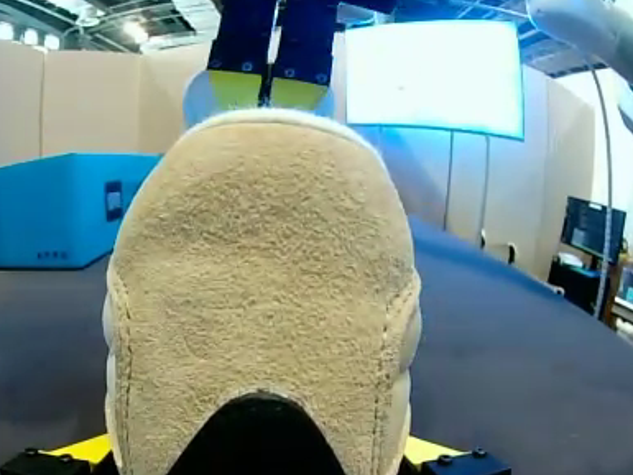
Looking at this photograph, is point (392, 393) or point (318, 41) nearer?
point (392, 393)

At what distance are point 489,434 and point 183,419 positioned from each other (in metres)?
0.161

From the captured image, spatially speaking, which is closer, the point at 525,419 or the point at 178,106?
the point at 525,419

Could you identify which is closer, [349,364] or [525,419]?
[349,364]

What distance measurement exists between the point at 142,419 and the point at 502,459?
161mm

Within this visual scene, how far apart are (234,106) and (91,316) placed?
0.217 meters

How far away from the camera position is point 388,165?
222.6cm

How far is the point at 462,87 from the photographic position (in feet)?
5.267

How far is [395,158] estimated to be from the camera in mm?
2208

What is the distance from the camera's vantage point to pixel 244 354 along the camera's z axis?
0.059 meters

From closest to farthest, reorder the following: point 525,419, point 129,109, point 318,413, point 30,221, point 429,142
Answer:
1. point 318,413
2. point 525,419
3. point 30,221
4. point 429,142
5. point 129,109

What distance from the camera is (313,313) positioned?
64 millimetres

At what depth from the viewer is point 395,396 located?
69 mm

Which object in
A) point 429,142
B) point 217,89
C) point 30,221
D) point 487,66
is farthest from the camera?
point 429,142

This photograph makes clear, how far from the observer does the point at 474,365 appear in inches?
8.50

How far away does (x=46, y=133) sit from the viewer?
1.872 metres

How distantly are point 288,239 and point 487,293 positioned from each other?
38.8 cm

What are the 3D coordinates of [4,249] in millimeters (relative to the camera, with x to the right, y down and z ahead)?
(-400, -7, 319)

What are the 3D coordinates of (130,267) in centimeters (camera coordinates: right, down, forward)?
(-3.7, 0.5, 6.2)

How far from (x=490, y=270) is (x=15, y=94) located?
8.655ft

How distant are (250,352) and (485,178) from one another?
2389mm

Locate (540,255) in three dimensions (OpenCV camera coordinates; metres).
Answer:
(1.648, 0.045, 2.177)

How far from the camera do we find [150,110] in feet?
7.863
